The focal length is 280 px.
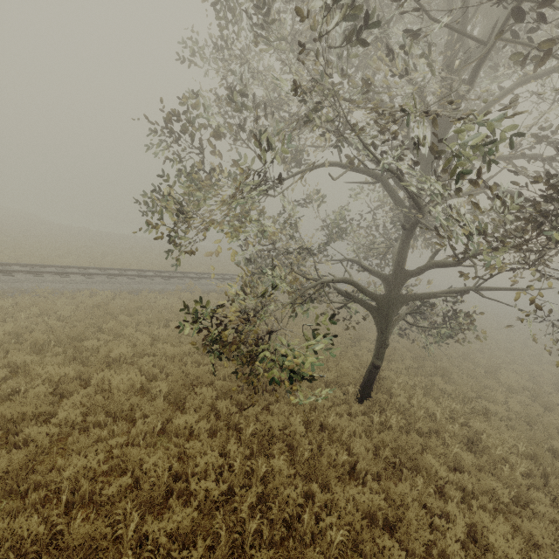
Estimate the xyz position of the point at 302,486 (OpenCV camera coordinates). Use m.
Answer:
(0.48, 4.27, 5.77)

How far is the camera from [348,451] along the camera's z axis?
7.17 meters

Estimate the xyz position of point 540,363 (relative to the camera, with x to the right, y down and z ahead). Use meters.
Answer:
(17.11, 5.53, 18.34)

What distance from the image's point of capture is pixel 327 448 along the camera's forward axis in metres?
6.43

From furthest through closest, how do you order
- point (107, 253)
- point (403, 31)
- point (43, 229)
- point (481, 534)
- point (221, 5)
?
point (43, 229) > point (107, 253) > point (221, 5) > point (481, 534) > point (403, 31)

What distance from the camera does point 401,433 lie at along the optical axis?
791 centimetres

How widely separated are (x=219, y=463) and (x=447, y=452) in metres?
6.17

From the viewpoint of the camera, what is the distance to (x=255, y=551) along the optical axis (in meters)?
4.43

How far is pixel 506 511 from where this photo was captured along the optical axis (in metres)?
6.35

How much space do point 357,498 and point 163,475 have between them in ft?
12.1

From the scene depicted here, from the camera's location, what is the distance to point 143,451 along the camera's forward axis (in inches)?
220

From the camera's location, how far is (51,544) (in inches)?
163

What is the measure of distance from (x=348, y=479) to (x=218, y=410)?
362 cm

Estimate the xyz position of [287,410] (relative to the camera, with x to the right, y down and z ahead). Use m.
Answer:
(0.24, 3.70, 7.93)

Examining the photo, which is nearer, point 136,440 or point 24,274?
point 136,440

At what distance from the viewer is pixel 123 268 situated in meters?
18.3

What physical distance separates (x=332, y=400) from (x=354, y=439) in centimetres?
180

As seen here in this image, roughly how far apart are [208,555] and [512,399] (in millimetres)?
12614

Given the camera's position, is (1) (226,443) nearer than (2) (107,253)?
Yes

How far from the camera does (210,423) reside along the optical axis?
6895 mm

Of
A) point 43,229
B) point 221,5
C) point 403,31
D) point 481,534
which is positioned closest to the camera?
point 403,31

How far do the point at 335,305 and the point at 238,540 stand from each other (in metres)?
19.1

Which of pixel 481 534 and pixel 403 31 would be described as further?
pixel 481 534
